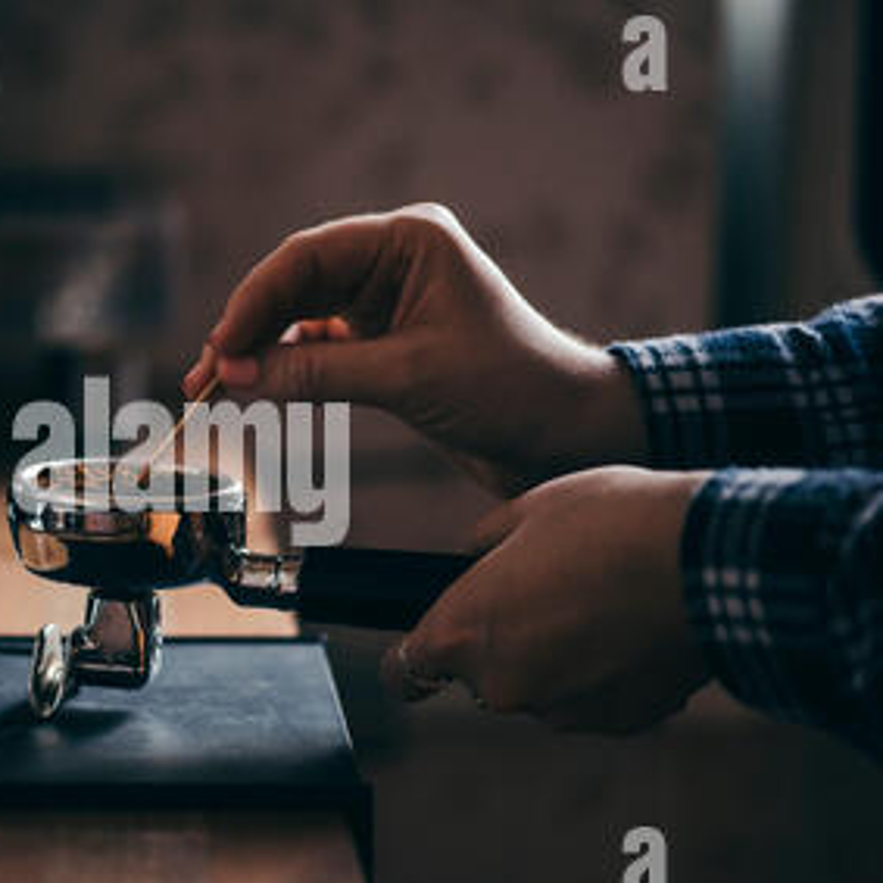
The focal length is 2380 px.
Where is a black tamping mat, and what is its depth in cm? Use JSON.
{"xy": [98, 731], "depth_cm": 75.6}
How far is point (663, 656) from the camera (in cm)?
75.0
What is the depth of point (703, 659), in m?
0.746
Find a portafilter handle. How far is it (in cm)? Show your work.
Pixel: (347, 585)
Endpoints: (223, 581), (450, 585)
Size in the image = sqrt((450 - 223)^2 + (585 - 581)^2) = 227 px
Real size: about 7.4 cm
Distance = focal length * real size / size in the image = 2380 * 7.4 / 227 = 77.6 cm
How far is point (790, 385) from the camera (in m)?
0.904
